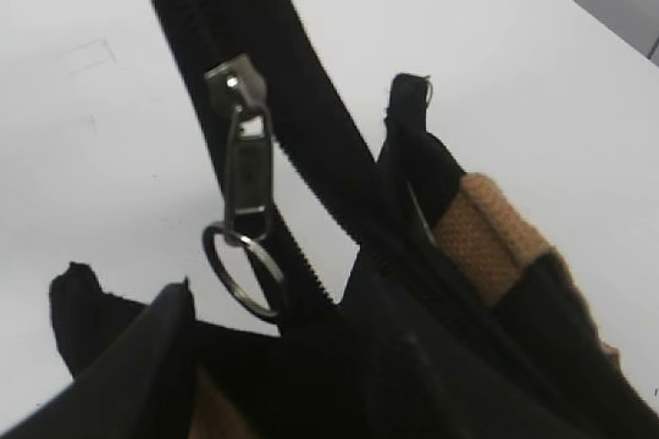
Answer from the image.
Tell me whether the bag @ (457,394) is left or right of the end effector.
right
